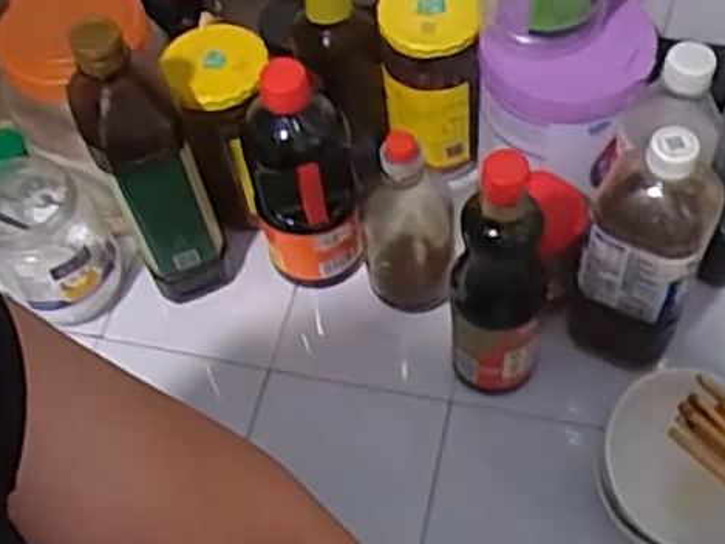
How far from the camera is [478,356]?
0.692m

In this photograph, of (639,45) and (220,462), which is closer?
(220,462)

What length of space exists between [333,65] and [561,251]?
24.3 centimetres

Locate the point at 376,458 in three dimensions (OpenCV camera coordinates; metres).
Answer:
(0.011, 0.149, 0.751)

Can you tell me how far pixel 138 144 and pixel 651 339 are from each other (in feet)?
1.335

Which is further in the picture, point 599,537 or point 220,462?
point 599,537

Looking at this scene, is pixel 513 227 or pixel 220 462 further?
pixel 513 227

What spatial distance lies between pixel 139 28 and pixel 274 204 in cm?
18.5

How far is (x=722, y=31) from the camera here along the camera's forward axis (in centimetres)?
73.8

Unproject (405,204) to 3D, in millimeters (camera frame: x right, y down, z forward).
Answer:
(34, -53, 745)

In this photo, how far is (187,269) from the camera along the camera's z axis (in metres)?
0.772

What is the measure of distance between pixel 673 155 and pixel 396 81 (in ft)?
0.885

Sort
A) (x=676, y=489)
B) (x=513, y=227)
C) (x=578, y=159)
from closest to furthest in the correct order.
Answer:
1. (x=513, y=227)
2. (x=676, y=489)
3. (x=578, y=159)

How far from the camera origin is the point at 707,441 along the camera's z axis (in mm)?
581

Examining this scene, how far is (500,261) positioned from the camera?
60.8cm

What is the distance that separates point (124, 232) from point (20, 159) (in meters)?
0.123

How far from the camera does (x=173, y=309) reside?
32.58 inches

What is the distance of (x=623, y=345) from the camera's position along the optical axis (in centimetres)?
73.0

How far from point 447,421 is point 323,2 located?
13.33 inches

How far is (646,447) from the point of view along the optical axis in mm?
634

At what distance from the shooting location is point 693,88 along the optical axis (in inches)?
24.72

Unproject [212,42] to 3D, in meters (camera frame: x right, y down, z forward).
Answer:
(-0.116, -0.178, 0.730)

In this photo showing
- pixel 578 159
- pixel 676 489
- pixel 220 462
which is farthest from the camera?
pixel 578 159
